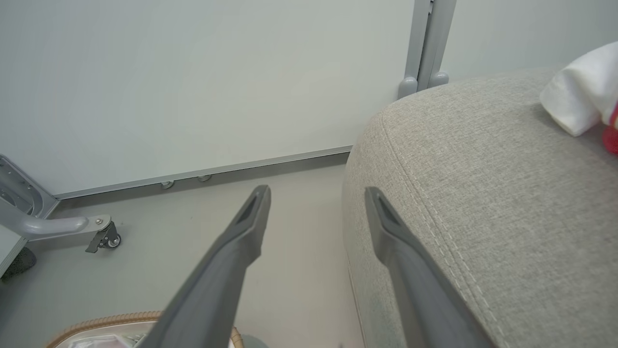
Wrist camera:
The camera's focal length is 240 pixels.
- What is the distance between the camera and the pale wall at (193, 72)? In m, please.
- Depth: 0.447m.
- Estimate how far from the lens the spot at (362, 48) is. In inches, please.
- Looks like 17.9in.
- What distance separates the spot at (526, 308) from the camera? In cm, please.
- The spot at (526, 308) sits about 10.5cm away.
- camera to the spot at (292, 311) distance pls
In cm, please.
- It's about 41.8cm away.
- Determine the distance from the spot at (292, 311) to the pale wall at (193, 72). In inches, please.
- About 18.9in, straight-line.
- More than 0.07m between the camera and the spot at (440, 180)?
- Yes
